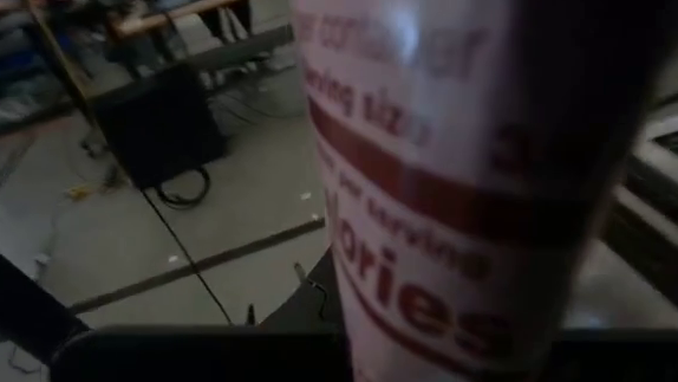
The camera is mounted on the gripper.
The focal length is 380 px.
the depth at point (271, 250)? Give it in metres.

1.71 metres

the depth at point (157, 318)? Give it in metres.

1.55 metres

the depth at point (83, 253)? Give it in metres.

1.92 metres

the depth at point (118, 200)? Give it in metres.

2.22 metres

the depth at point (272, 276)? Give it in metres.

1.60 metres

the depth at point (83, 318)? Give it in metres.

1.61 metres

Please report the distance between the lens and point (126, 237). Give it in metres.

1.96 metres

distance point (272, 276) and point (118, 200)
Give it in metres.

1.24 metres

